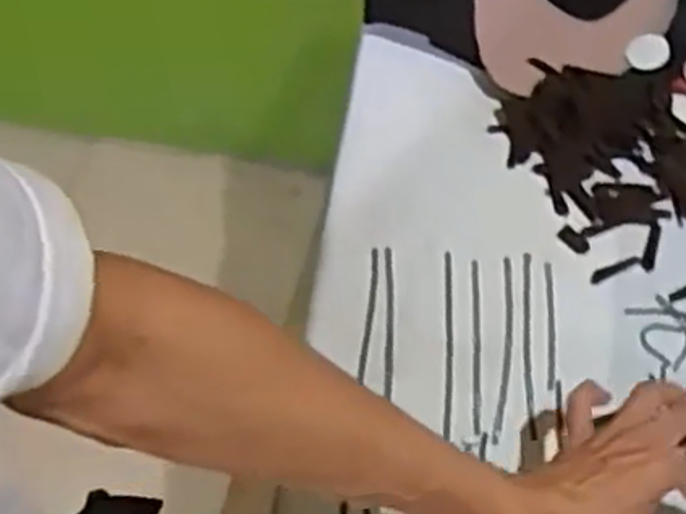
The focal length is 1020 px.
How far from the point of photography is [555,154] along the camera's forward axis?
31.31 inches

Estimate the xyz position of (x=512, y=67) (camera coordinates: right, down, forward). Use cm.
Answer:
(14.0, -15.8, 83.5)

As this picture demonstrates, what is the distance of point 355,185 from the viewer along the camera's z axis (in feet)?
2.66

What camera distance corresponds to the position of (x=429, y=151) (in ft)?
2.69

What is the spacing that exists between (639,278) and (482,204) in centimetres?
13.6

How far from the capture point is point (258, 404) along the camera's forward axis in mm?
478

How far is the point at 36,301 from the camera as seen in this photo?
385 millimetres

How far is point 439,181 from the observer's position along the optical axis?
2.660 feet

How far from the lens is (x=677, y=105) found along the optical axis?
31.59 inches

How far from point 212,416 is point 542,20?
503 millimetres

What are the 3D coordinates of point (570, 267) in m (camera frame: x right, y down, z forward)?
(0.174, 0.008, 0.769)

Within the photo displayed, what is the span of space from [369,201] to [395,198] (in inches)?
0.78

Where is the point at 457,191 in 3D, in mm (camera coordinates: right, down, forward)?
(91, -51, 804)

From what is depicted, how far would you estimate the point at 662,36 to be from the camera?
81.6 cm

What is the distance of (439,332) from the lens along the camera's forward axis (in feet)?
2.52
